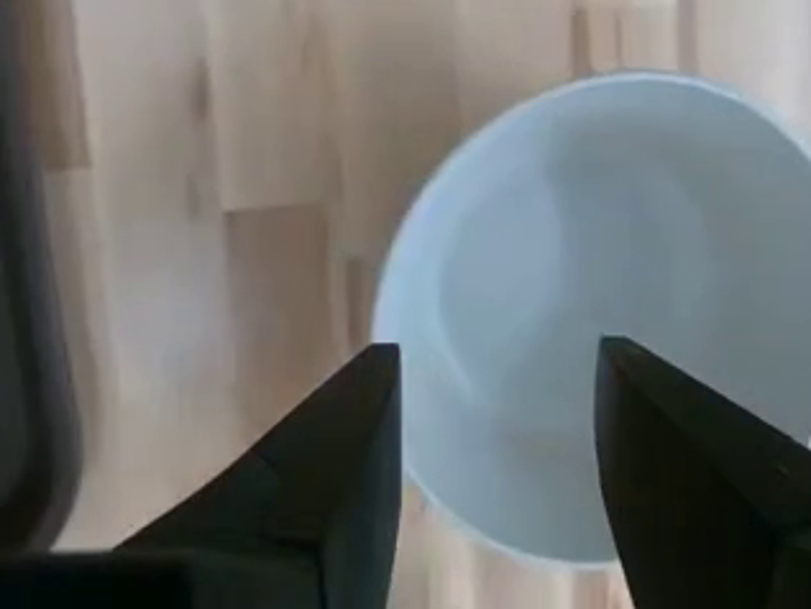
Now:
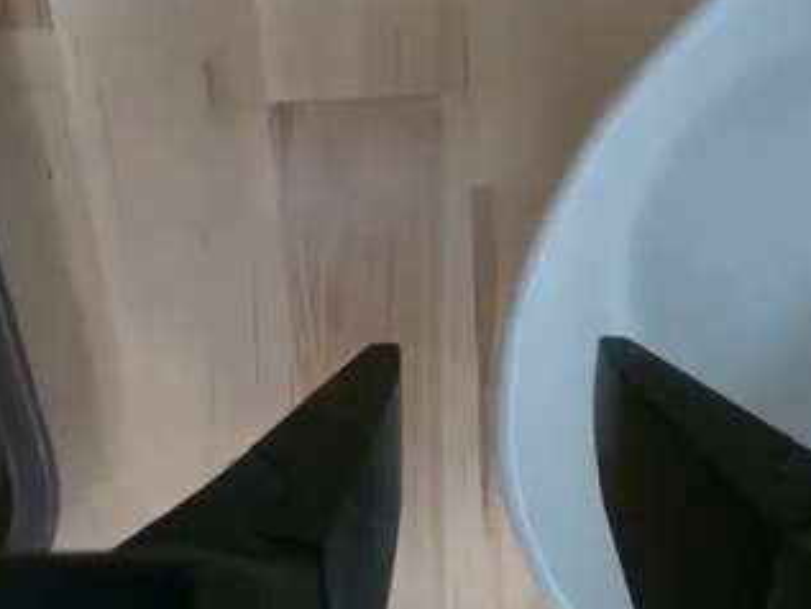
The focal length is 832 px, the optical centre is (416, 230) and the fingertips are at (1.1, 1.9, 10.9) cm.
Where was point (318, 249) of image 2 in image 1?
[251, 300]
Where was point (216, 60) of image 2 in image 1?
[194, 179]
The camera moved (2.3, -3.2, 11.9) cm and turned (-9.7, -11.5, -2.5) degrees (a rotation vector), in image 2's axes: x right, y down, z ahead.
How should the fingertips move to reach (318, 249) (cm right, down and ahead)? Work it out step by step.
Match in image 1: (251, 300)
Lens distortion: small
Corrected for the turn = (251, 300) rotated by (9.7, 11.5, 2.5) degrees = (421, 155)
Shift in x = 421 - 318 = 103 px
Pixels from centre = 421 - 416 = 5 px
Depth = (focal length * move right - pixels from centre * move ahead) / shift = (832 * 2.3 - 5 * 11.9) / 103 = (1913.6 - 59.5) / 103 = 1854.1 / 103 = 18.0 cm
Right of the camera = (x - centre x) * depth / focal length = (318 - 416) * 18.0 / 832 = -2.1 cm
Down from the camera = (y - centre y) * depth / focal length = (249 - 230) * 18.0 / 832 = 0.4 cm
Offset = (right, down, depth) - fingertips = (-2.1, 0.4, 18.0) - (1.1, 1.9, 10.9) = (-3.2, -1.5, 7.1) cm
Would closing now pinch that exact spot? no
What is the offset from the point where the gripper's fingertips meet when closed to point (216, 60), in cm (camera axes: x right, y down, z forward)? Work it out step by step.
Match in image 1: (194, 179)
Lens distortion: small
Corrected for the turn = (194, 179) rotated by (9.7, 11.5, 2.5) degrees = (368, 32)
Shift in x = 368 - 216 = 152 px
Pixels from centre = 368 - 416 = -48 px
Depth = (focal length * move right - pixels from centre * move ahead) / shift = (832 * 2.3 - (-48) * 11.9) / 152 = (1913.6 - (-571.2)) / 152 = 2484.8 / 152 = 16.3 cm
Right of the camera = (x - centre x) * depth / focal length = (216 - 416) * 16.3 / 832 = -3.9 cm
Down from the camera = (y - centre y) * depth / focal length = (60 - 230) * 16.3 / 832 = -3.3 cm
Offset = (right, down, depth) - fingertips = (-3.9, -3.3, 16.3) - (1.1, 1.9, 10.9) = (-5.0, -5.2, 5.4) cm
Would closing now pinch that exact spot? no
